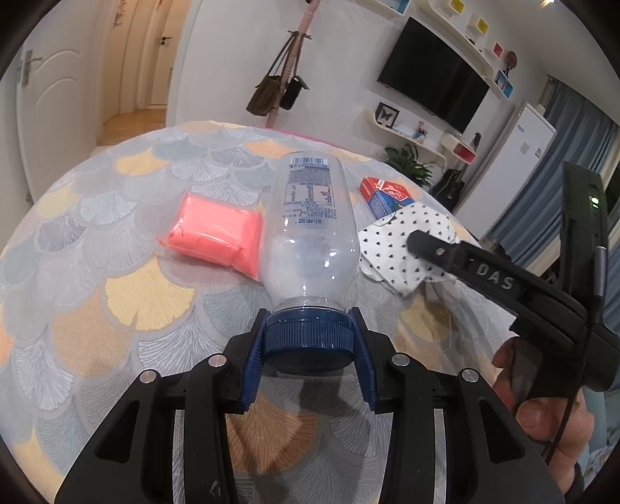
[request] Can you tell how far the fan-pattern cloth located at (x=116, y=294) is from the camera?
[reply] Its depth is about 10.0 cm.
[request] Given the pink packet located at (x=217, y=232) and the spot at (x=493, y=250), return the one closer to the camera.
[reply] The pink packet located at (x=217, y=232) is nearer the lens.
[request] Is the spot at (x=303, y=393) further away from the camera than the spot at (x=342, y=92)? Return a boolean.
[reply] false
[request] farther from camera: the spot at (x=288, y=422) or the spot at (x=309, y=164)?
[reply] The spot at (x=309, y=164) is more distant.
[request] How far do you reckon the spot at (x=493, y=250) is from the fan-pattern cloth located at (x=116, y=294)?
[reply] Looks like 322.2 cm.
